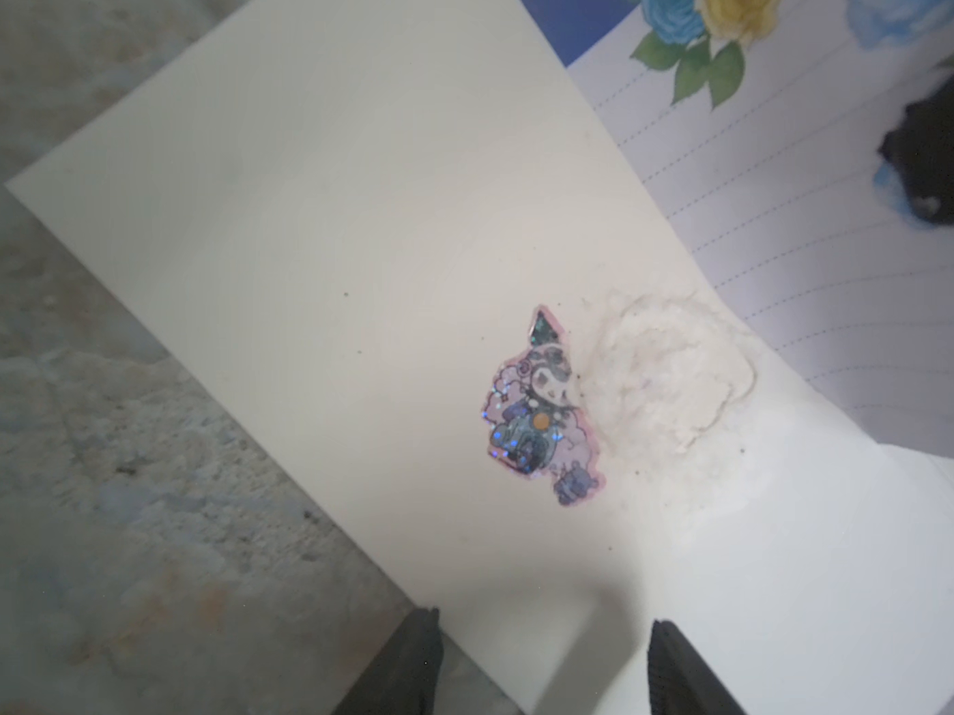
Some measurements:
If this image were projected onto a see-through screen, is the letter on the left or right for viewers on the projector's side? right
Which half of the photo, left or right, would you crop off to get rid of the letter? right
